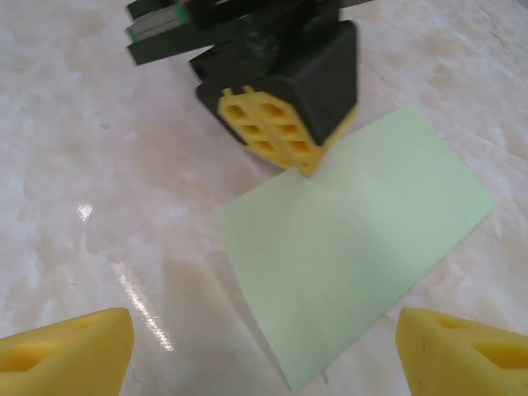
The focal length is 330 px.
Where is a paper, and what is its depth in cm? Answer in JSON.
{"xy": [328, 247], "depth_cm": 19.0}
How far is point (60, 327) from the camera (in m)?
0.076
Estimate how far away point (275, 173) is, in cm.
20.5
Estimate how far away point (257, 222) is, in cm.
18.6
